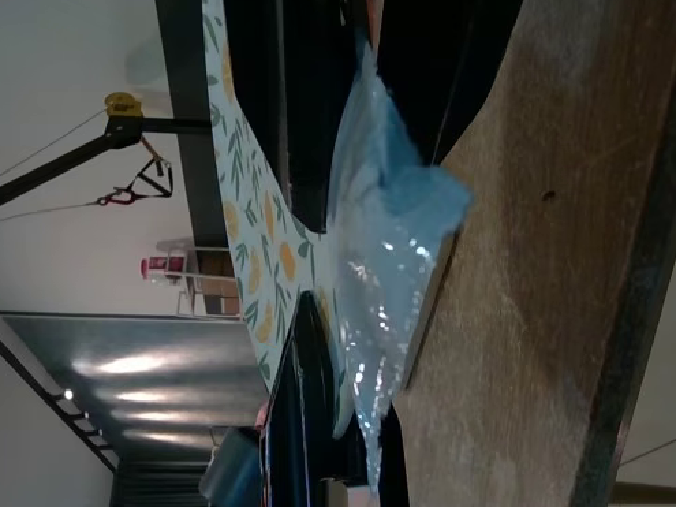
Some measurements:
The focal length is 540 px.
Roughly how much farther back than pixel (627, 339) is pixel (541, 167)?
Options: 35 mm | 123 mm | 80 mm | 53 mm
35 mm
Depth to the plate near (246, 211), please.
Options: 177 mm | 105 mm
177 mm
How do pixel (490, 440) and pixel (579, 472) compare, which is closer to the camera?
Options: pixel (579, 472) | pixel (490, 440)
pixel (579, 472)
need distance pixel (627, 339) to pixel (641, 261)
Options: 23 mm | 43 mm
23 mm
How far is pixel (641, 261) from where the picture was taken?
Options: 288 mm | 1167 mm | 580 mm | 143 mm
143 mm
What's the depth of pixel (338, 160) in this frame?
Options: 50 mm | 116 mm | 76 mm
76 mm
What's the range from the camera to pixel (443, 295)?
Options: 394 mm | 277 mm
277 mm
